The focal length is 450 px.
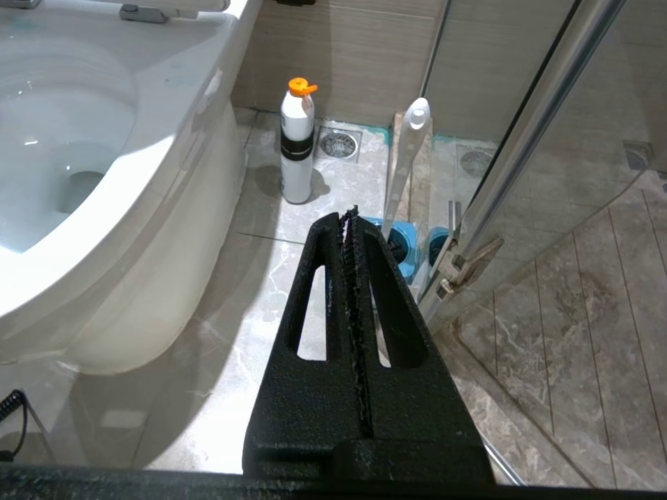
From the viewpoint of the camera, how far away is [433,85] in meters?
0.927

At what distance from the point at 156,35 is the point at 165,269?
1.065 feet

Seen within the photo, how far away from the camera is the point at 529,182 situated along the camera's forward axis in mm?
409

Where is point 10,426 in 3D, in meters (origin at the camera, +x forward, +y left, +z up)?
(0.652, 0.503, -0.275)

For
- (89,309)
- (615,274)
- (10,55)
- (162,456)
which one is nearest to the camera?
(89,309)

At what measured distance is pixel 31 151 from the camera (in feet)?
1.946

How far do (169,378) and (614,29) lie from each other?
0.709 meters

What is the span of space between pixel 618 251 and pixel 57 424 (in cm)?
105.6

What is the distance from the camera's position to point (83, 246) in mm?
366

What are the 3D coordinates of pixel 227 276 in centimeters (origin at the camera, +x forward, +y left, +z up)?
(83.0, 20.1, -4.9)

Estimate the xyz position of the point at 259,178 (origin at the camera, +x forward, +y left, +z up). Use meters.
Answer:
(0.966, 0.163, 0.156)

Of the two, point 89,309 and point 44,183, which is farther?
point 44,183

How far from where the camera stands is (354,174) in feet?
3.271

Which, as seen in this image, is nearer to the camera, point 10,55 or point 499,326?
point 10,55

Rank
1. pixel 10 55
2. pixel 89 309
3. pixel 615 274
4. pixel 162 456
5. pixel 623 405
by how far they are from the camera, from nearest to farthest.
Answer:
pixel 89 309
pixel 10 55
pixel 162 456
pixel 623 405
pixel 615 274

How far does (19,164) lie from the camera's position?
0.579 m

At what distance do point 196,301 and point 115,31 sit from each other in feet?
1.447

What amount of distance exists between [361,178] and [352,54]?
0.259 m

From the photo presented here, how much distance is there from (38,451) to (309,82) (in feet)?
2.854

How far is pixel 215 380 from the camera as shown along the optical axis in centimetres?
72.2

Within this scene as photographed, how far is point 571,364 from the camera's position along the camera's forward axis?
0.774 metres

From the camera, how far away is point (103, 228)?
1.242ft

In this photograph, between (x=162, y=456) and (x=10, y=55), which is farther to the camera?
(x=162, y=456)
